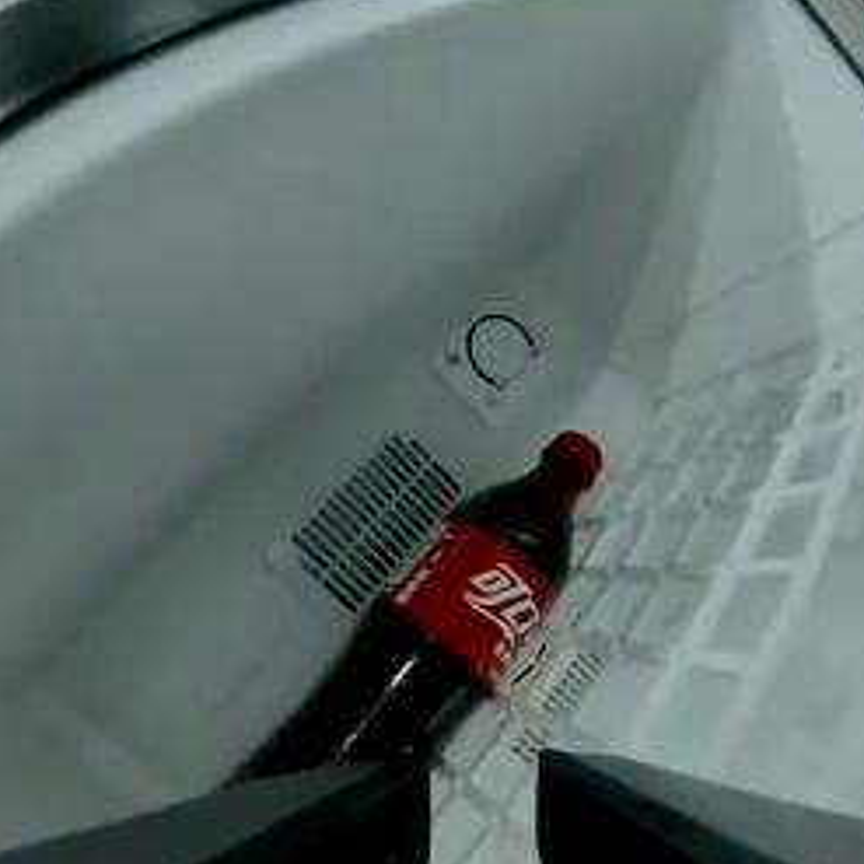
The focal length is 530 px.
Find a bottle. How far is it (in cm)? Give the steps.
Location: (449, 627)
Endpoints: (390, 589), (494, 677)
Apparent size = √((494 − 390)² + (677 − 589)²) = 136 px
Physical size ≈ 5.2 cm
Depth = focal length × physical size / apparent size = 530 × 5.2 / 136 = 20.3 cm
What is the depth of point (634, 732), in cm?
14.6
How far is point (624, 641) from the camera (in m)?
0.182
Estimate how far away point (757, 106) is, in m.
0.170
